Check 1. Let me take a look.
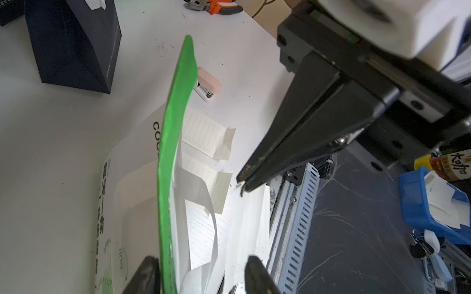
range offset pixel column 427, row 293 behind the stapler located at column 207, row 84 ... 13 cm.
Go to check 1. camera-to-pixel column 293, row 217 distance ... 46 cm.
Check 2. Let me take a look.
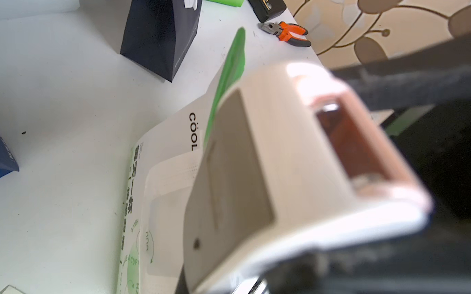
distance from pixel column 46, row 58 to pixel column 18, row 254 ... 25 cm.
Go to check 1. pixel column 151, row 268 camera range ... 8 cm.
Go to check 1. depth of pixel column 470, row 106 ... 13 cm.
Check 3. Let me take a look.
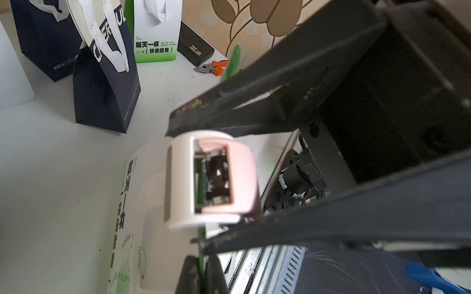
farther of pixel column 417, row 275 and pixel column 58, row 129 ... Pixel column 417, row 275.
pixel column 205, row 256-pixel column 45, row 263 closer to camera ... Pixel column 205, row 256.
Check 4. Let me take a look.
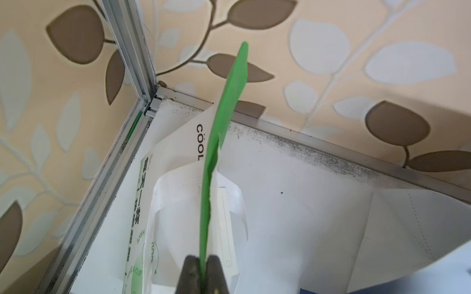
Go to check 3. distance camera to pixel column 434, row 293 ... 59 cm.
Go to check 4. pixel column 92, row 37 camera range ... 28 cm.
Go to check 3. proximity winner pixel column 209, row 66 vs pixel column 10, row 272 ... Pixel column 10, row 272.
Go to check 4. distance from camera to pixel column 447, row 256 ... 25 cm.
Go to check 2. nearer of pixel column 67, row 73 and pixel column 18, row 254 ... Pixel column 18, row 254.
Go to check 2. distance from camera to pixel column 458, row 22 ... 53 cm.
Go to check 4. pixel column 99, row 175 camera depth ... 40 cm.
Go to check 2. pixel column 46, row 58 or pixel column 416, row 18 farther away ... Pixel column 416, row 18.
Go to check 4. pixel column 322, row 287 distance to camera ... 36 cm.
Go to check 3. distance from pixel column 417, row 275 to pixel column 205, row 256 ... 71 cm.
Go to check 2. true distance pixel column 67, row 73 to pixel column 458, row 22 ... 75 cm.
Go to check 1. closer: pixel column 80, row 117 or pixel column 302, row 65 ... Pixel column 302, row 65.
